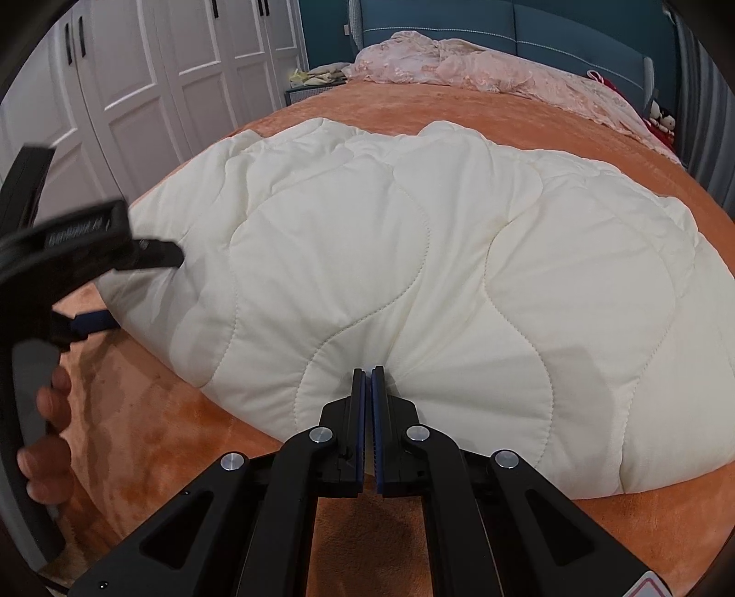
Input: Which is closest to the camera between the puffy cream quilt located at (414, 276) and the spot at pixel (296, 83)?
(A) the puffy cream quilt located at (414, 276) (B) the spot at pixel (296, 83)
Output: (A)
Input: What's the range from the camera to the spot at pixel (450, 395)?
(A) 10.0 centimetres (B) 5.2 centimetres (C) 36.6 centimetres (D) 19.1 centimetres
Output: (A)
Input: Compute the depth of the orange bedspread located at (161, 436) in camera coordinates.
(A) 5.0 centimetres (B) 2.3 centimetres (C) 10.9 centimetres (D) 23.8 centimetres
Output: (C)
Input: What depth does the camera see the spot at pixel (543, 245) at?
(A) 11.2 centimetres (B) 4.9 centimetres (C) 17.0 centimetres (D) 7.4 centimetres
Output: (A)
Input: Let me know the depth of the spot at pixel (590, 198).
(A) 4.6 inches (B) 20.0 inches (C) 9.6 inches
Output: (A)
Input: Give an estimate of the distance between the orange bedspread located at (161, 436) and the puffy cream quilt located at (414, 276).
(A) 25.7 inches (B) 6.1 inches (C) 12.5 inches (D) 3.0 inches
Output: (B)
